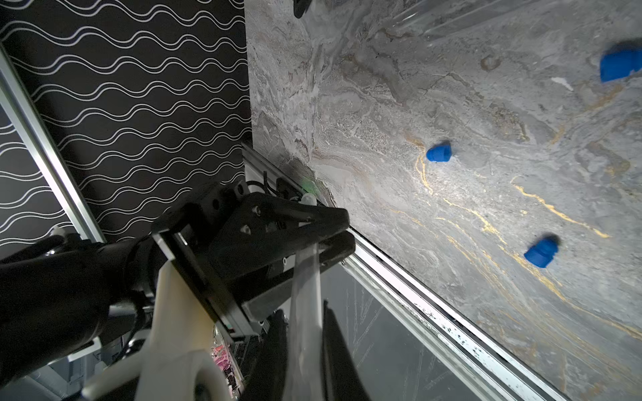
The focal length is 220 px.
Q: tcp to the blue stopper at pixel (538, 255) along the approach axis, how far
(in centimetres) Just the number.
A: 9.1
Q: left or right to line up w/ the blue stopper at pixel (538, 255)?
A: right
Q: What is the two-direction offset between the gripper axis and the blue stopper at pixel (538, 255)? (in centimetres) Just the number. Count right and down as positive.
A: (19.5, 4.1)
